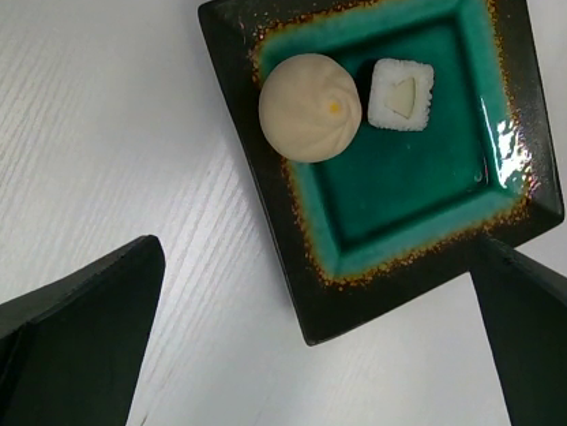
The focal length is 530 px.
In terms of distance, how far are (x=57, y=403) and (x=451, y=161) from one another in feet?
0.979

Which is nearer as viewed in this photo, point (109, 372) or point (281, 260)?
point (109, 372)

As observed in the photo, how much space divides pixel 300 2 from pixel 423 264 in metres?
0.180

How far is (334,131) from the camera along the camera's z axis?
276mm

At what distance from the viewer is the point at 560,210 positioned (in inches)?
14.28

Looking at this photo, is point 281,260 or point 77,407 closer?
point 77,407

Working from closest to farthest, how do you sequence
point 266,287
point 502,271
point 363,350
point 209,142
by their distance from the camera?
point 502,271 → point 209,142 → point 266,287 → point 363,350

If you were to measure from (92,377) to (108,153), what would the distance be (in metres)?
0.203

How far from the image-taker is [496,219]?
356mm

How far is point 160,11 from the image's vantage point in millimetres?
283

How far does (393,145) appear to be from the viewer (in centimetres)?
33.1

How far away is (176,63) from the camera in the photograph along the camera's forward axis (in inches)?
11.47

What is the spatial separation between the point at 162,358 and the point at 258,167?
0.130 meters

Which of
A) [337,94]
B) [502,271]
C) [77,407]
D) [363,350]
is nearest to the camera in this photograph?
[77,407]

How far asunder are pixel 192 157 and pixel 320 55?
9.2 centimetres

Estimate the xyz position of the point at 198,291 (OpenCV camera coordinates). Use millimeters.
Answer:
(-50, 46, 324)

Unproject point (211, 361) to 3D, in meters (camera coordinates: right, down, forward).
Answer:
(-0.043, 0.091, 0.337)

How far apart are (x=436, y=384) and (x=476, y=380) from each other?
0.118 feet

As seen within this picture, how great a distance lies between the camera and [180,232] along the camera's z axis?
1.028 ft

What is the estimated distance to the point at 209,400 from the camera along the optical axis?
0.343 metres

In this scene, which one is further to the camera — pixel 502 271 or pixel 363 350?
pixel 363 350

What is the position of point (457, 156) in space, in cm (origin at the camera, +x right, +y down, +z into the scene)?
(11.6, -3.8, 34.5)

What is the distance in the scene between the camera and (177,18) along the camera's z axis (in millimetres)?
286
